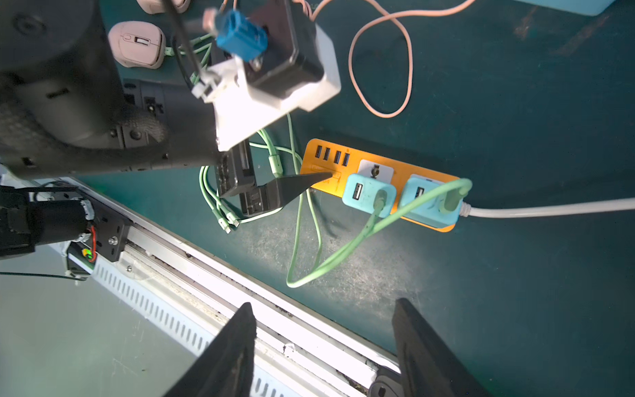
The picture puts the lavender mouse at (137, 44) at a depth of 33.2 centimetres.
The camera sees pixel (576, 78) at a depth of 20.3 centimetres.
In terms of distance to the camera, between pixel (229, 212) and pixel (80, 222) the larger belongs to pixel (80, 222).
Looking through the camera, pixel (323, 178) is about 23.5 centimetres away.
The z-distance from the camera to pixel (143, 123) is 14.7 centimetres.
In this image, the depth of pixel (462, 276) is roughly 23.5 centimetres.
